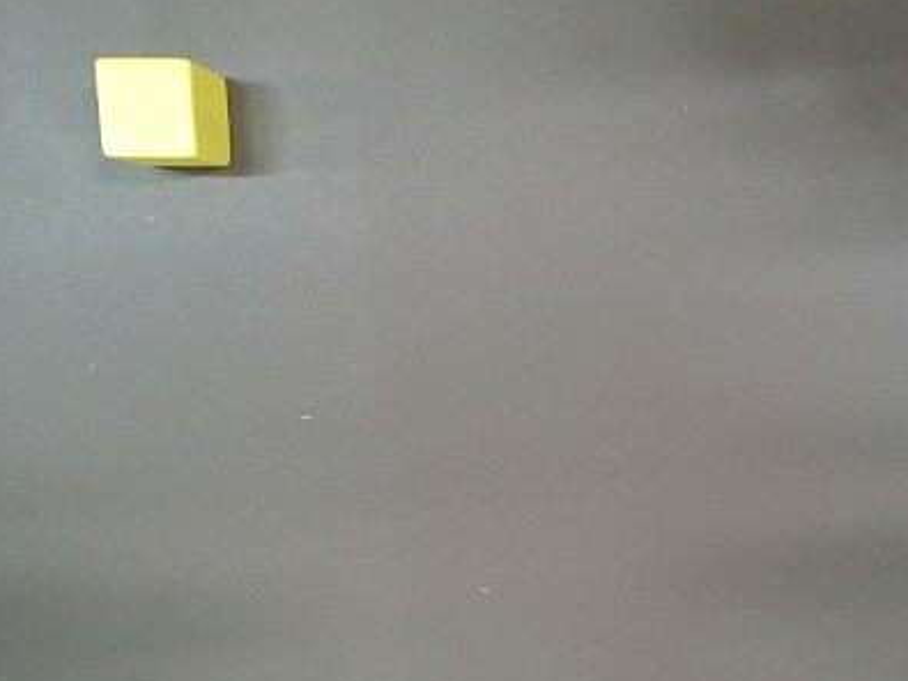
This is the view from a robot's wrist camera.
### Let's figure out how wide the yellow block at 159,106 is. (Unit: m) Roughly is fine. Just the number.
0.06

